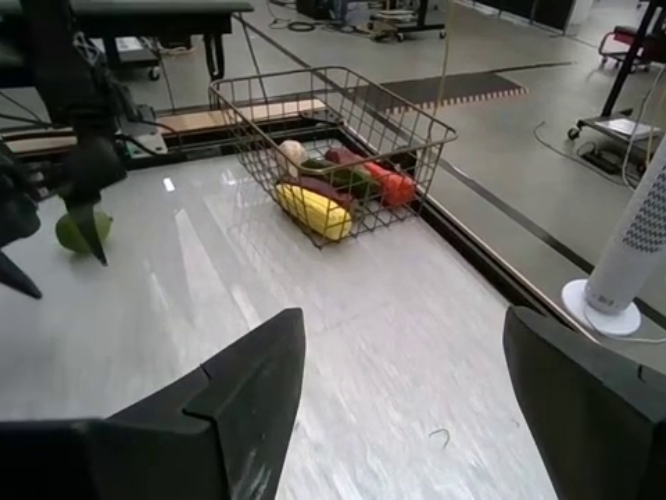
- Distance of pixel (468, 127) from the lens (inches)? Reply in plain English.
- Around 115.3 inches.
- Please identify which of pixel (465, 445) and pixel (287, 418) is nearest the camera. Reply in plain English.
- Pixel (287, 418) is closer.
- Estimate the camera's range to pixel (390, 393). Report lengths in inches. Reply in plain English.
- Roughly 15.8 inches from the viewpoint.
